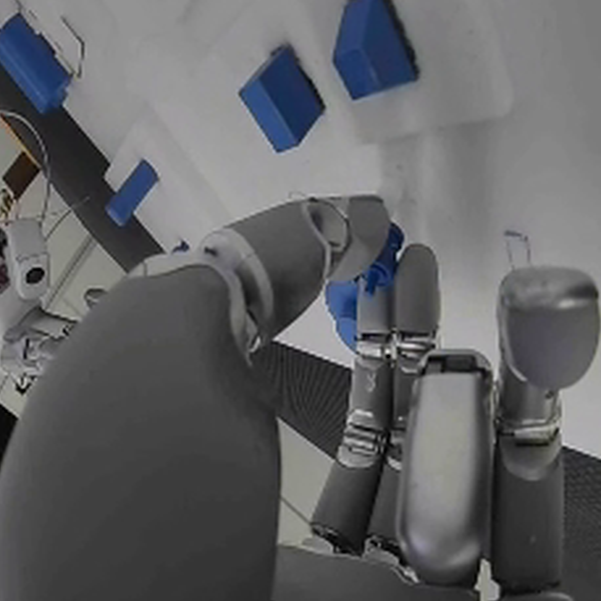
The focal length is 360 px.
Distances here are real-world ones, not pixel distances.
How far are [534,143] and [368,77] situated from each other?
0.050 metres

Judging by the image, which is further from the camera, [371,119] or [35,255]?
[35,255]

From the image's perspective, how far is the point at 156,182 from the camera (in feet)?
0.788

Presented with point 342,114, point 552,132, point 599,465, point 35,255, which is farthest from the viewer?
point 35,255

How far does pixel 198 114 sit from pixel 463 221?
5.30 inches

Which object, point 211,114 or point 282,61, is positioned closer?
point 282,61

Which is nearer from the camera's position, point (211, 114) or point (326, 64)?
point (326, 64)

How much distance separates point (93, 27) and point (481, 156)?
18.3 centimetres

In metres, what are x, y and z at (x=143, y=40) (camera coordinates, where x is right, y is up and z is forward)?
(-0.078, 0.107, 0.155)

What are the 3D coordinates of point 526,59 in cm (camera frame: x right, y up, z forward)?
(5.5, 4.9, 7.2)

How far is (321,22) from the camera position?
0.303ft

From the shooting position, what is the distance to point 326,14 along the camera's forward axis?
0.295 ft

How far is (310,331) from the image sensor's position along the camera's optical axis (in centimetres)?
29.7

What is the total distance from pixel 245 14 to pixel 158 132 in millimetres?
119

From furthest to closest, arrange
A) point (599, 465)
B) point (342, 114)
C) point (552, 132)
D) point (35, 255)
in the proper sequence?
point (35, 255), point (599, 465), point (342, 114), point (552, 132)

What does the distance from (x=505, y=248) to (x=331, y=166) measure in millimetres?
72

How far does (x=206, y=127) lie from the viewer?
178 millimetres

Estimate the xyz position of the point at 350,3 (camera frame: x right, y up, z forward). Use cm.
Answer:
(1.3, 6.1, 8.1)

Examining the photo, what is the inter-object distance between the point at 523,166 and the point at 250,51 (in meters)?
0.094

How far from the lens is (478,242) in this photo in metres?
0.124

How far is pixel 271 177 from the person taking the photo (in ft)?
0.576

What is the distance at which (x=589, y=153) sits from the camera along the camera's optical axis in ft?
0.248

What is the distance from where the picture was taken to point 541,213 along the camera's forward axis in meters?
0.098
